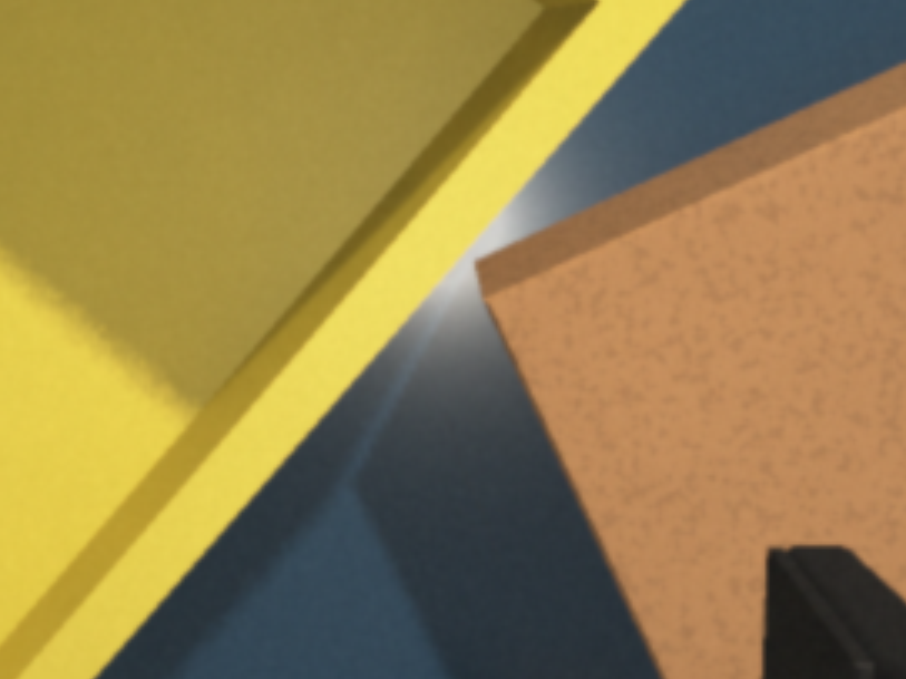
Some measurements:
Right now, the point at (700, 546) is 0.074 metres from the gripper tips.
